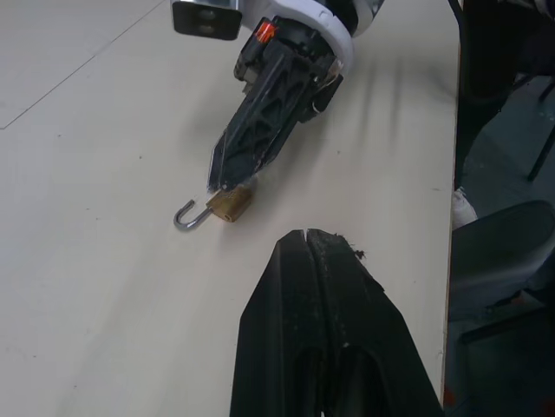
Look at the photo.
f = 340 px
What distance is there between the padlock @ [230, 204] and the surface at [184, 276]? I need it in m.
It comes to 0.053 meters.
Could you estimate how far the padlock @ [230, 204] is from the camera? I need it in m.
The padlock @ [230, 204] sits about 0.222 meters away.
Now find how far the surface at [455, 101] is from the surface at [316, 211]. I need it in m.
I get 0.165 meters.
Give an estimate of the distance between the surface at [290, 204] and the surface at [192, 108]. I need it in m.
Best guess: 0.144 meters.
